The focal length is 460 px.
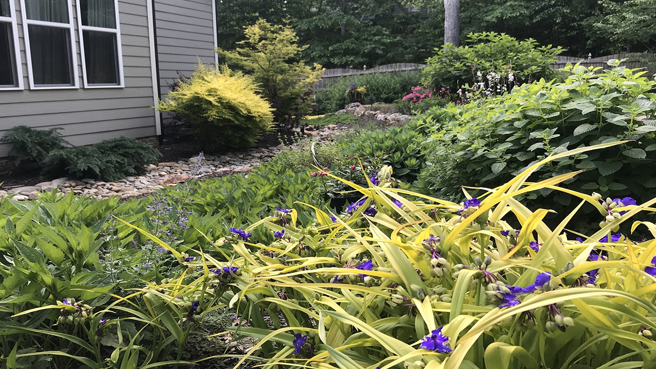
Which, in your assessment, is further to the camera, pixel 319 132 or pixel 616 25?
pixel 616 25

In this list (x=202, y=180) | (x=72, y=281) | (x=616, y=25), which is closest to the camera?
(x=72, y=281)

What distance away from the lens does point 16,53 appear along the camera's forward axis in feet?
18.6

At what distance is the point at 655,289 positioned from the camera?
3.07 feet

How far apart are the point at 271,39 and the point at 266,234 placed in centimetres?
755

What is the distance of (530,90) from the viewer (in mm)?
3270

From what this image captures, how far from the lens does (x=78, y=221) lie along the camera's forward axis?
1.88m

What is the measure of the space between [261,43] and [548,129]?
712 centimetres

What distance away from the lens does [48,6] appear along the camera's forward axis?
19.9 feet

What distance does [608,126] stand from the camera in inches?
99.7

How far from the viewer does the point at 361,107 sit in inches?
480

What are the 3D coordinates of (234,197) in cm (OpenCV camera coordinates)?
(-56, 8, 269)

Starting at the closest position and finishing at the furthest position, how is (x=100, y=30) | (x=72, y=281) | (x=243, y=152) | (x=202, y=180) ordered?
(x=72, y=281)
(x=202, y=180)
(x=100, y=30)
(x=243, y=152)

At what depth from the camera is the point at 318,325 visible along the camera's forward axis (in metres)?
1.24

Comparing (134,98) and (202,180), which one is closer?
(202,180)

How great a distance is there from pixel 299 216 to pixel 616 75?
1.99 m

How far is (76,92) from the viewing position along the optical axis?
21.2 feet

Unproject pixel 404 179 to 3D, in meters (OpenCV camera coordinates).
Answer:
(0.66, -0.04, 4.02)

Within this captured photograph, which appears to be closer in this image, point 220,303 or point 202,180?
point 220,303

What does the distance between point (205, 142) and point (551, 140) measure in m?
6.15

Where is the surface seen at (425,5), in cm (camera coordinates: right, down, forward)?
(484, -892, 2301)

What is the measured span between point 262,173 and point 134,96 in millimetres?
4678

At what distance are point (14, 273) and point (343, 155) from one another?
10.5 feet
